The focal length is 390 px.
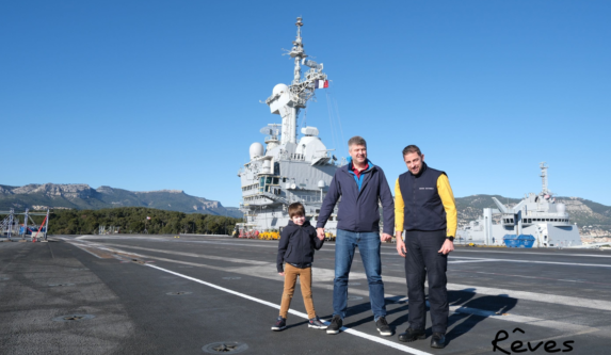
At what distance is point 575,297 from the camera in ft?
21.1

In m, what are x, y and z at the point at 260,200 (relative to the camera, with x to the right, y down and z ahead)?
(-6.80, 3.56, 59.86)

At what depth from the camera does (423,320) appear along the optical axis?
4.29 m

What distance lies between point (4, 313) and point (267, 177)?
5024 centimetres

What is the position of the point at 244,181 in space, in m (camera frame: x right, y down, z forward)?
(-10.21, 0.71, 66.23)

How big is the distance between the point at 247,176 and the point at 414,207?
61172 mm

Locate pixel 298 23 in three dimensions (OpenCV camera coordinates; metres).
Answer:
(-1.26, -26.29, 67.12)

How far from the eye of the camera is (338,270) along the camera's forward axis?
4.86 meters

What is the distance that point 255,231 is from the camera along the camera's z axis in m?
59.0

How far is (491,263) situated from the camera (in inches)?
546

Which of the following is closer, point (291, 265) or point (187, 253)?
point (291, 265)

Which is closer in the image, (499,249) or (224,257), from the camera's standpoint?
(224,257)

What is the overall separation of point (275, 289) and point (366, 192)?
12.8 feet

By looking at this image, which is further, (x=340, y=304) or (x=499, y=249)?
(x=499, y=249)

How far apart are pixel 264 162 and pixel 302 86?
49.2ft

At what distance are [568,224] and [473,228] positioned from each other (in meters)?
11.6

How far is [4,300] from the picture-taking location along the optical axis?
674 cm

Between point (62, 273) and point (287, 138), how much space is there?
52.8 m

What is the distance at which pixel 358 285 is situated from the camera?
864 centimetres

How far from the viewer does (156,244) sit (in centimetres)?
3244

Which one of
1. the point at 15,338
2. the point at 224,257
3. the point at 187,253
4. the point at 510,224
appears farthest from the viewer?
the point at 510,224

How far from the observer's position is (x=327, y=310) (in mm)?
5741

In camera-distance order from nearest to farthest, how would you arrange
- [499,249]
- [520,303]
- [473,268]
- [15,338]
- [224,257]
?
[15,338] < [520,303] < [473,268] < [224,257] < [499,249]
